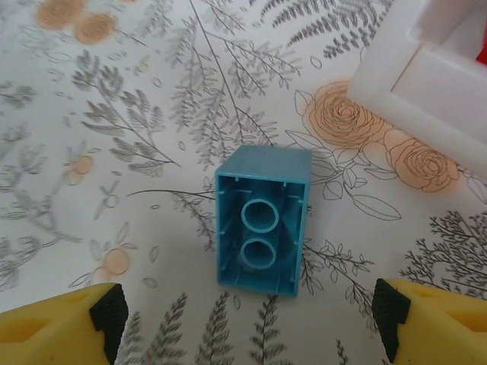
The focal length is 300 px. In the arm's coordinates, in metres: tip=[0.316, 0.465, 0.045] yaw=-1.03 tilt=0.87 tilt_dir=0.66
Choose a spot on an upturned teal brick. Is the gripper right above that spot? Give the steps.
Upturned teal brick: pixel (262, 230)
Where the gripper would land: (259, 300)
Offset right in the image ≈ 0.005 m
Offset up in the image ≈ 0.022 m
Image right, in the arm's axes = (cos(yaw), sin(yaw)) = (cos(-1.03), sin(-1.03)) = (0.515, -0.857)
Image up, in the arm's axes = (-sin(yaw), cos(yaw)) = (0.857, 0.515)
Move = offset right * image right + offset up * image up = 0.005 * (0.515, -0.857) + 0.022 * (0.857, 0.515) = (0.021, 0.007) m
New position = tip + move = (0.316, 0.465) + (0.021, 0.007) = (0.337, 0.472) m
Distance to move = sqrt(0.021^2 + 0.007^2) = 0.022 m
Lined up (within 0.02 m)? 0.022 >= 0.02, so no
